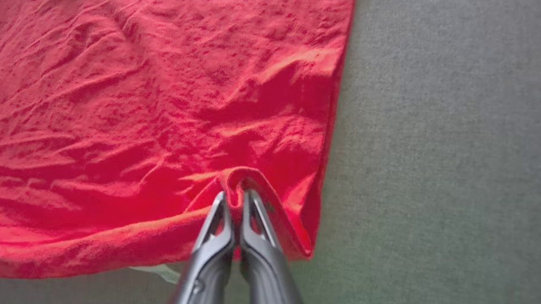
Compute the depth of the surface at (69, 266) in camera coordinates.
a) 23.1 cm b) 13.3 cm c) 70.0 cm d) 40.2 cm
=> b)
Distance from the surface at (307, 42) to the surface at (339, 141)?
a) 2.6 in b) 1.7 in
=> a)
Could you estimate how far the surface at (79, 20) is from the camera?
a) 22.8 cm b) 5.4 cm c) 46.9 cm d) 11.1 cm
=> a)
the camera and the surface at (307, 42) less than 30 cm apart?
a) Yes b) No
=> a)
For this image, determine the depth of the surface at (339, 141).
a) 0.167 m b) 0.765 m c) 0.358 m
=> a)
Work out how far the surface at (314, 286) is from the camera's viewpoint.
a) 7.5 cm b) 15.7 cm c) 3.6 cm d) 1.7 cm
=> b)
